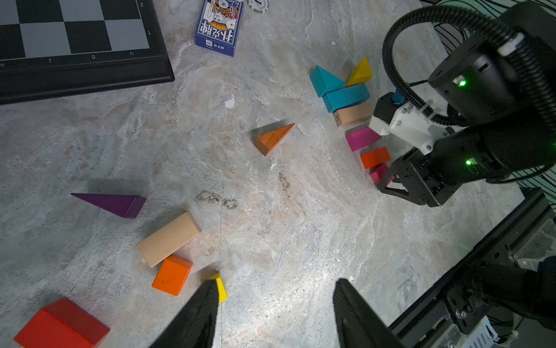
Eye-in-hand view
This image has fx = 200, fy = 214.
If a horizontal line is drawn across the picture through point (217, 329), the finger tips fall above it.
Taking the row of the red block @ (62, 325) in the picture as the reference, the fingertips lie above it.
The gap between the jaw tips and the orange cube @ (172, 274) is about 16.7cm.
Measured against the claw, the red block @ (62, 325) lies left.
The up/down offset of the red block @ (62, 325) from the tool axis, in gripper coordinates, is 10.9cm down.
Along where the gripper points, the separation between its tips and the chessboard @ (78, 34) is 20.7cm.
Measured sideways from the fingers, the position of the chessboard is 22.5cm left.
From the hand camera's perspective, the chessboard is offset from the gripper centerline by 12.5cm up.
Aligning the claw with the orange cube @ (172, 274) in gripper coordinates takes 11.0cm left and 9.6cm down.
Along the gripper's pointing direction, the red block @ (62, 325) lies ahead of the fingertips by 4.1cm.
